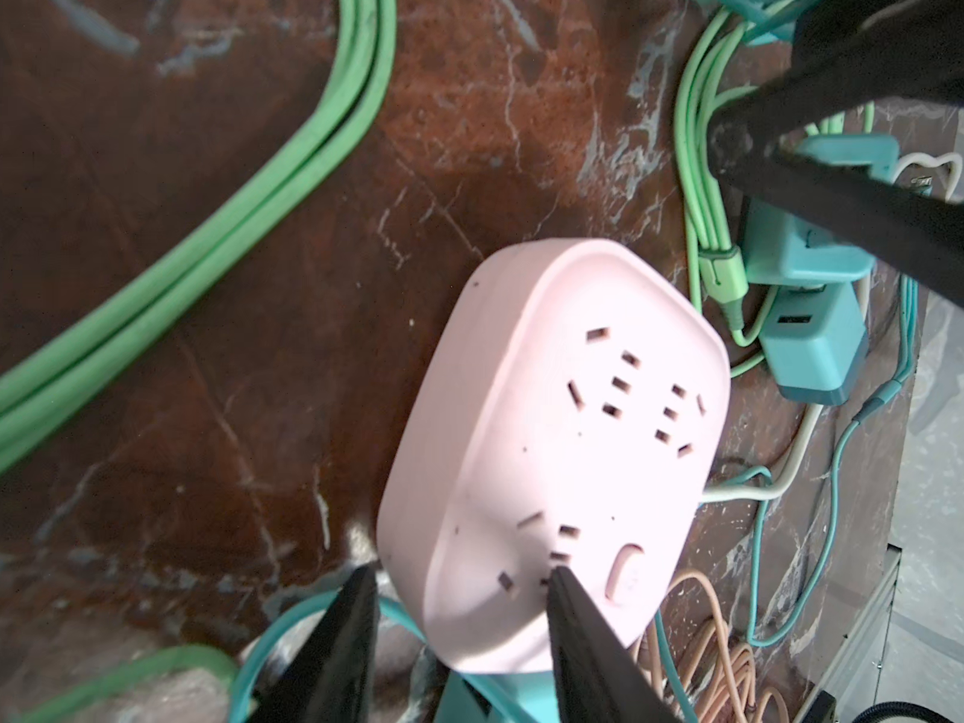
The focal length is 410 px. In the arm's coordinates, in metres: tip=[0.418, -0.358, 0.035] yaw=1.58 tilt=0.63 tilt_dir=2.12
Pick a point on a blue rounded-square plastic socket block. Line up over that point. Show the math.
Blue rounded-square plastic socket block: pixel (793, 254)
Where the gripper would land: (458, 593)
Error right in the picture ≈ 0.129 m
Error up in the picture ≈ 0.076 m
Picture right, in the arm's axes = (cos(yaw), sin(yaw)) = (cos(1.58), sin(1.58)) = (-0.009, 1.000)
Picture up, in the arm's axes = (-sin(yaw), cos(yaw)) = (-1.000, -0.009)
Move = error right · picture right + error up · picture up = 0.129 · (-0.009, 1.000) + 0.076 · (-1.000, -0.009) = (-0.077, 0.128) m
Goal = tip + move = (0.418, -0.358) + (-0.077, 0.128) = (0.341, -0.230) m
Length of the move = √((-0.077)² + 0.128²) = 0.149 m
Lined up before moving (within 0.02 m)? 0.149 ≥ 0.02, so no
